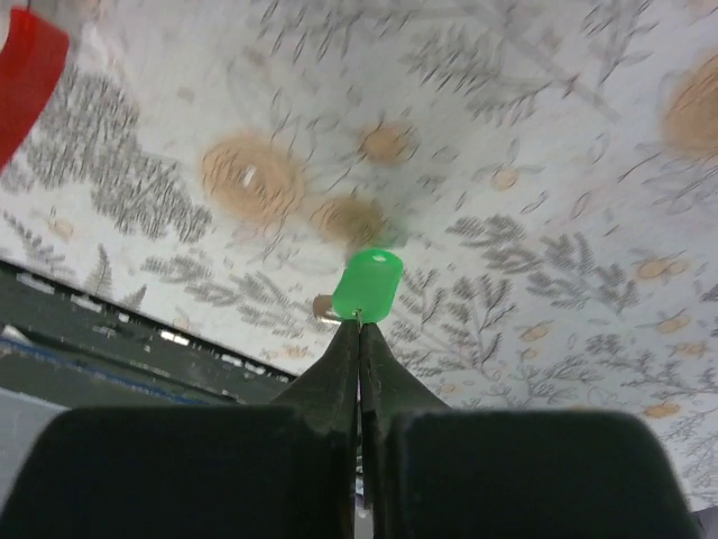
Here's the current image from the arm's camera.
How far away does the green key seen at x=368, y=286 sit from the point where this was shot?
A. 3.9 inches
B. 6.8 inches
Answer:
B
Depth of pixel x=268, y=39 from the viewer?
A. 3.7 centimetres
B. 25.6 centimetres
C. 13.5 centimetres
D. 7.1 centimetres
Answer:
C
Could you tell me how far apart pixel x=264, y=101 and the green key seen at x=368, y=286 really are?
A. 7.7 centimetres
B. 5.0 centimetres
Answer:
A
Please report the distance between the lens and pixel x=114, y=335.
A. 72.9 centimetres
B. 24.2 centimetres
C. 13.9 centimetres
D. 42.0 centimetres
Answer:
B
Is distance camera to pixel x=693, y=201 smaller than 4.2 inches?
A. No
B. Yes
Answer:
A
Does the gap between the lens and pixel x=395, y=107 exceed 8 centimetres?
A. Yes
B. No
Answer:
A
